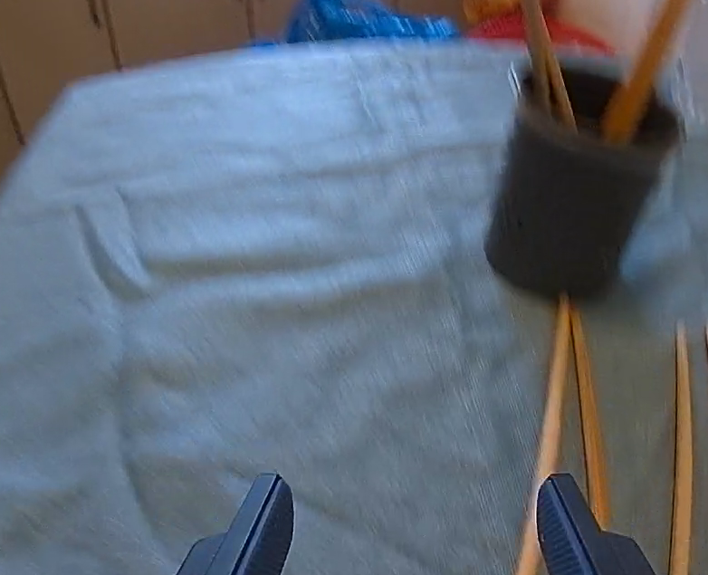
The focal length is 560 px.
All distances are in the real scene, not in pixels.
distance the spot at (x=70, y=82) and the spot at (x=82, y=497)
Answer:
They're about 1449 millimeters apart.
What is the depth value of the spot at (x=275, y=151)?
Answer:
That's 377 millimeters.
Does the spot at (x=141, y=502) lie farther from the camera than the spot at (x=119, y=265)? Answer yes or no.
Answer:
No
Tell me the distance from the camera to the spot at (x=82, y=497).
Answer:
It's about 199 millimeters away.
is the spot at (x=70, y=82) further away than 600 millimeters from cam
Answer yes or no.
Answer:
Yes
Estimate the camera's range to the spot at (x=613, y=255).
Answer:
That's 252 millimeters.
For this image, is the spot at (x=606, y=357) less than 100 millimeters away from the camera? Answer yes or no.
Answer:
No
